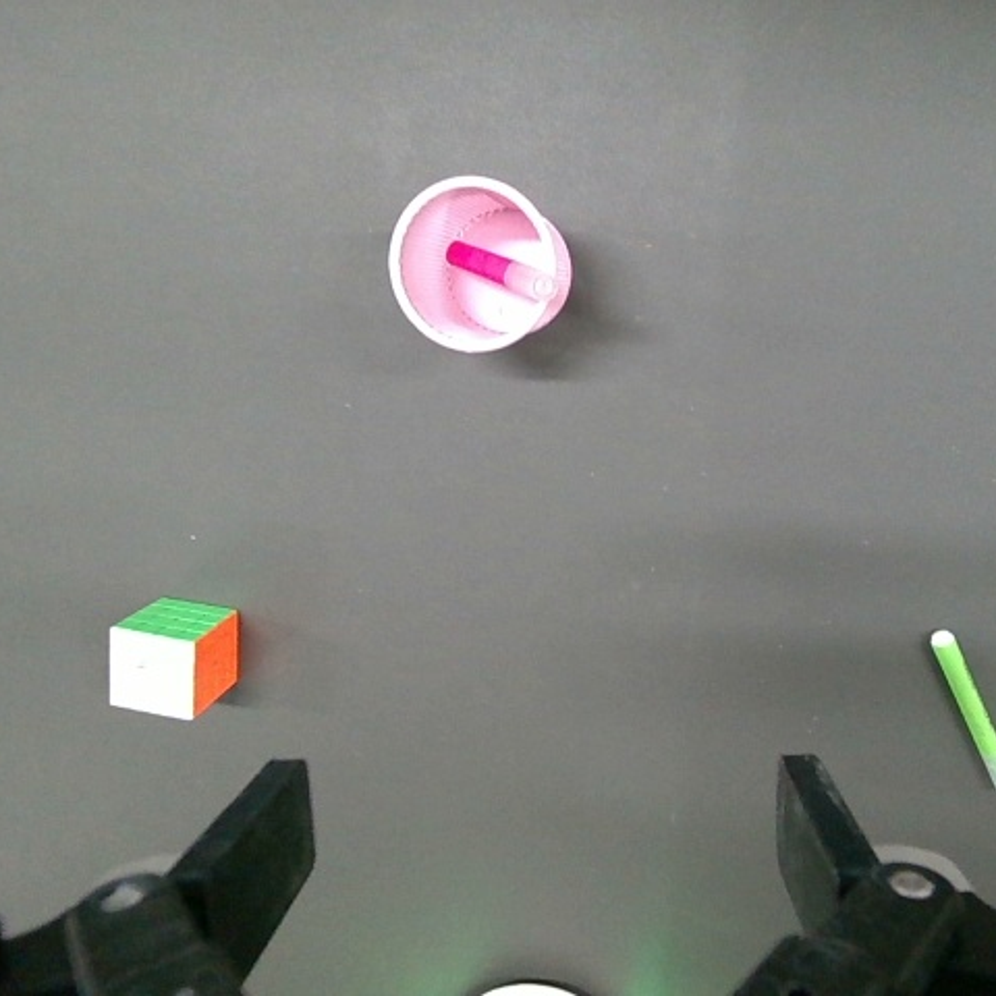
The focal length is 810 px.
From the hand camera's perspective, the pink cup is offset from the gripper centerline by 0.157 metres up.
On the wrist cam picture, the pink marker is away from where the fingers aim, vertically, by 0.184 metres up.
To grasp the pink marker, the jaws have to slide left.
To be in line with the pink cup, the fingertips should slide 0.073 metres to the left.
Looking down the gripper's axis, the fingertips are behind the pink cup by 0.373 metres.
